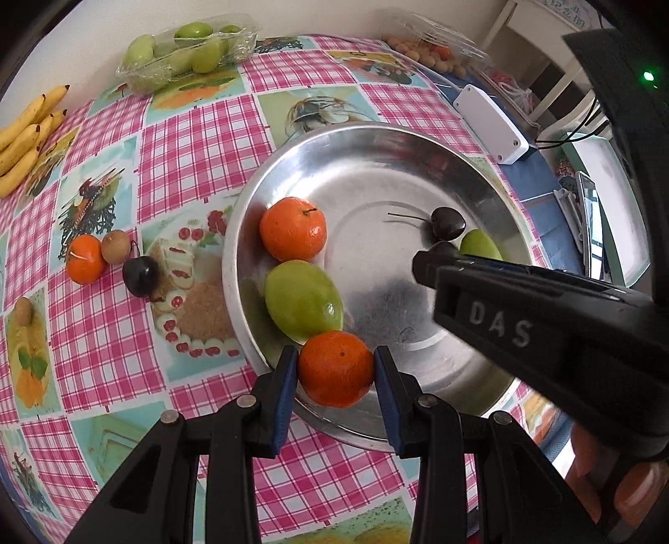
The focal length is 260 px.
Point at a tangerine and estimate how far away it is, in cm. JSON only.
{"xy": [293, 231], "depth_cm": 13.7}
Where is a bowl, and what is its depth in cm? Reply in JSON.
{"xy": [361, 173], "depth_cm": 19.3}
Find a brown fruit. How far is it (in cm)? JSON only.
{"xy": [117, 240], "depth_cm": 12.9}
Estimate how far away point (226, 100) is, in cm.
19.7
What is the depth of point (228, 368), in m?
0.144
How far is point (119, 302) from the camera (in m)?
0.139
